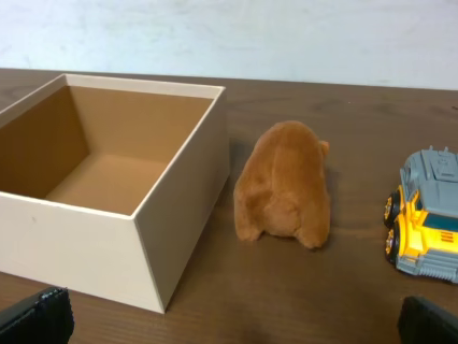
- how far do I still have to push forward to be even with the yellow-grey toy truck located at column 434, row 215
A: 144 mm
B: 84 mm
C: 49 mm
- A: 144 mm
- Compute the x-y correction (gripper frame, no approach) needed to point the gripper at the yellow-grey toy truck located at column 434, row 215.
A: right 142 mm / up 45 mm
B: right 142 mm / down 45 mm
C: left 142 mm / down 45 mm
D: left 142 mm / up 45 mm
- B: right 142 mm / down 45 mm
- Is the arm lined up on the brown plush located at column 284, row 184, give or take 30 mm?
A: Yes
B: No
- B: No
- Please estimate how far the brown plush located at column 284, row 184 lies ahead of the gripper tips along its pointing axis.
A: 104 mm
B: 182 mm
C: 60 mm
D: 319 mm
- B: 182 mm
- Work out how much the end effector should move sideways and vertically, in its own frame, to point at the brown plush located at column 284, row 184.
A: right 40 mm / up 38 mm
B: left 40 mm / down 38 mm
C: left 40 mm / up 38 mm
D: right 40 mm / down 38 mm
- D: right 40 mm / down 38 mm
